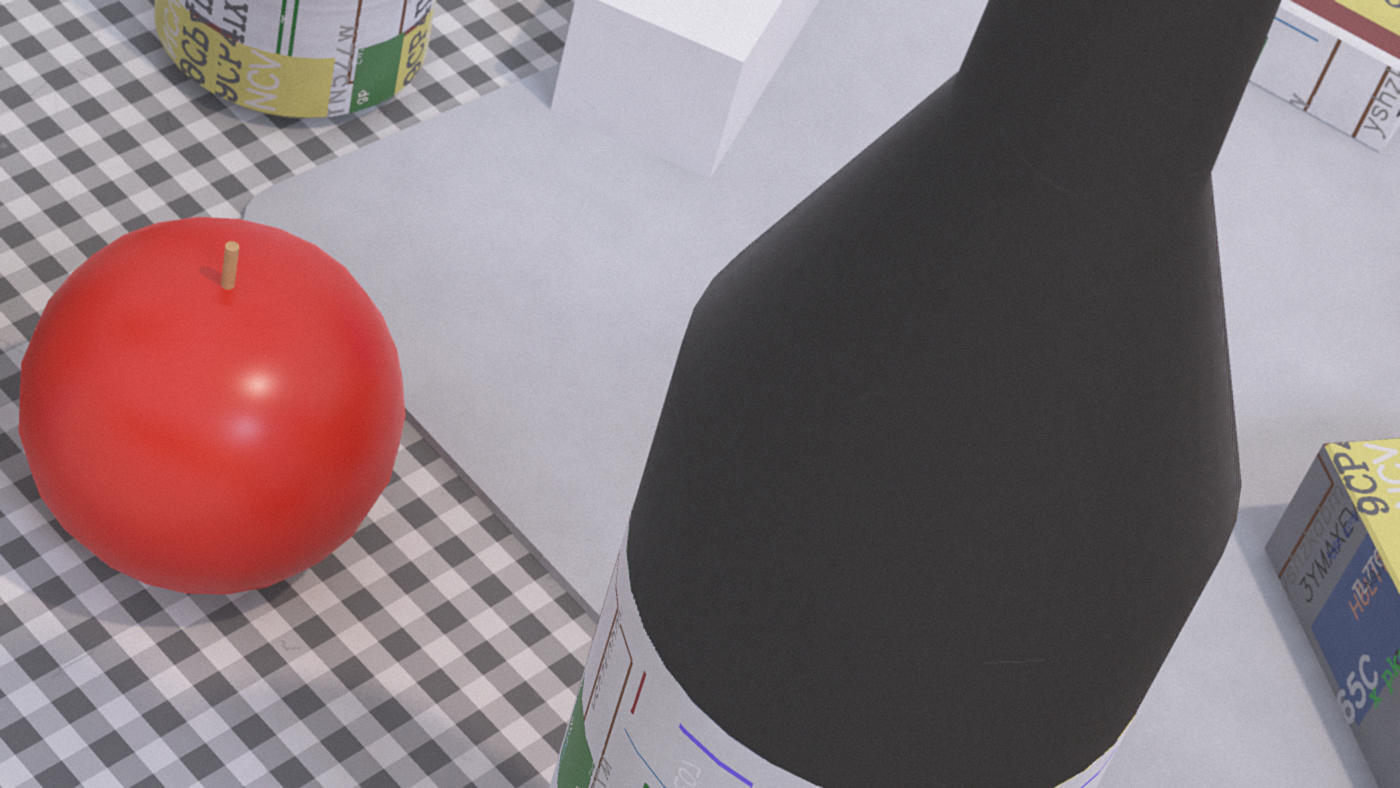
How far from the camera would you say the point at column 12, row 345 is (centimetres)? Answer: 58.8 cm
Along the viewing direction, how far away is the point at column 658, row 152 (centimetres)? Answer: 66.1 cm
From this vantage point, how far off is the point at column 41, row 95 (centimetres)? Answer: 63.8 cm
Could you work out the distance between the point at column 12, row 345 and the point at column 171, row 358 (centimetres)? Answer: 9.1 cm
Figure out the depth difference between the point at column 362, row 405 and the closer point at column 1016, row 563
In centimetres, please. Answer: 18.5 cm
What's the camera depth reading for the point at column 1323, row 320 (centimetres)? Answer: 67.2 cm
Is the point at column 171, row 358 in excess of 69 cm from the lens? Answer: no
